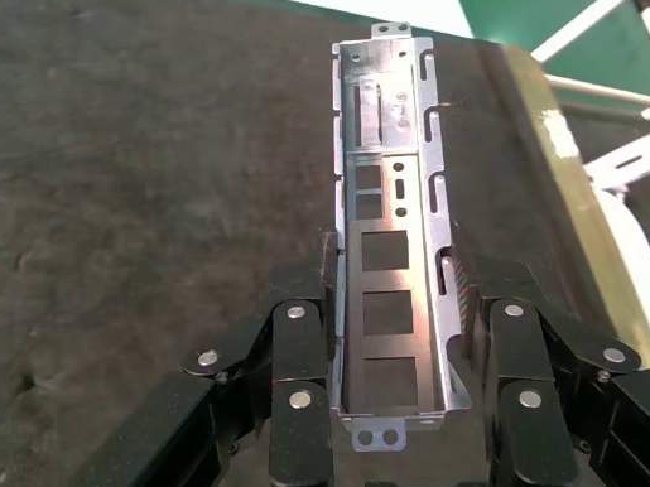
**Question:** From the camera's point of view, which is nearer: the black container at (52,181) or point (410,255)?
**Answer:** point (410,255)

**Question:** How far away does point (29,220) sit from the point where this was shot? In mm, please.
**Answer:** approximately 183 millimeters

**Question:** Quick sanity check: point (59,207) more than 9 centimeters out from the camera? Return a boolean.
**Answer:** true

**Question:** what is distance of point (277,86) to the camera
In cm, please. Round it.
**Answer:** approximately 26 centimeters

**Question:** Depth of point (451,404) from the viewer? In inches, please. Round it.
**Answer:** approximately 6 inches

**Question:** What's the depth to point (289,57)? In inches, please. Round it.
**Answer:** approximately 11 inches

